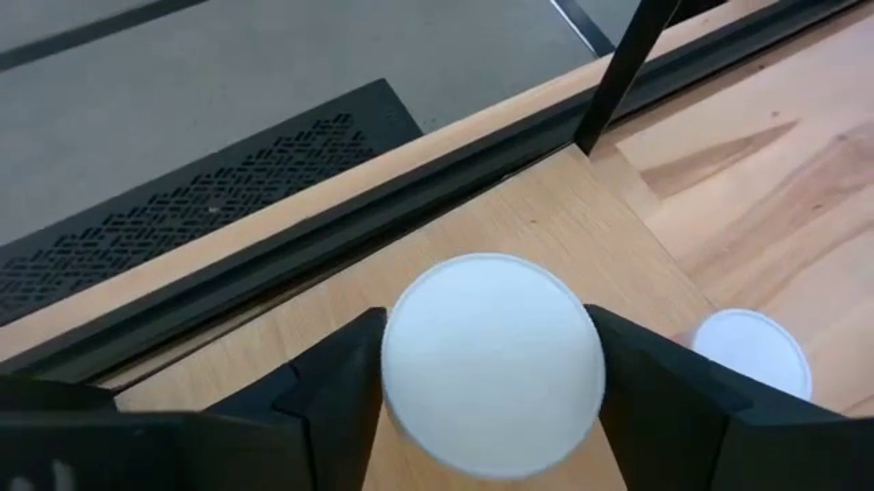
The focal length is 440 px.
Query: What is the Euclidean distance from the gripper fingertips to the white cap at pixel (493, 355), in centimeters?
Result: 2.3 cm
